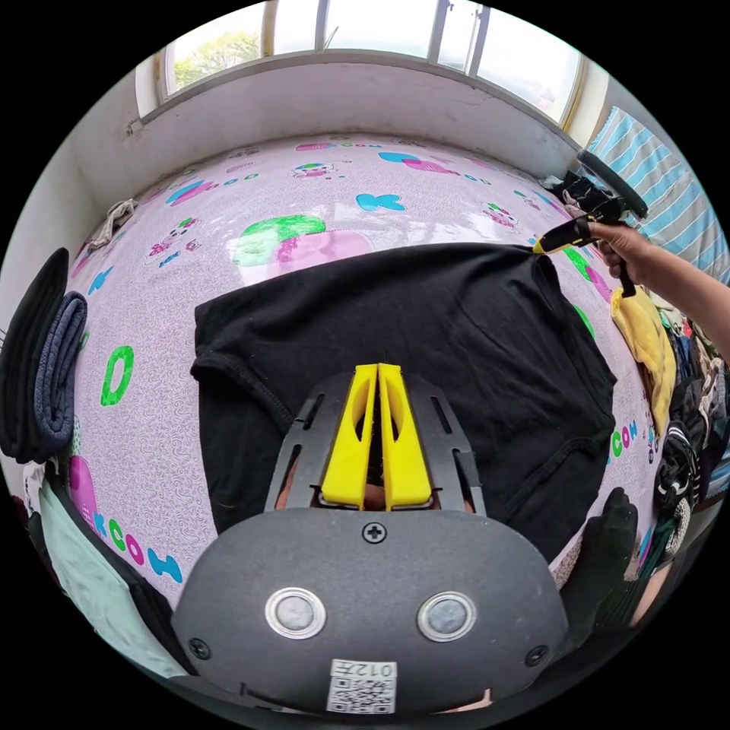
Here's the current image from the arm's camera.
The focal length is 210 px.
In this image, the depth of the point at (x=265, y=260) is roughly 22.1 centimetres.
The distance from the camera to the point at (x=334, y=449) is 7.5 centimetres.
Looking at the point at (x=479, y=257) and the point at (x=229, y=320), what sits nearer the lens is the point at (x=229, y=320).
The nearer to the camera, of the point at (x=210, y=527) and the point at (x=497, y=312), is the point at (x=210, y=527).
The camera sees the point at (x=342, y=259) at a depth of 20.6 centimetres.
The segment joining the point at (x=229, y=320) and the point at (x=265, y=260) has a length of 9.8 centimetres.
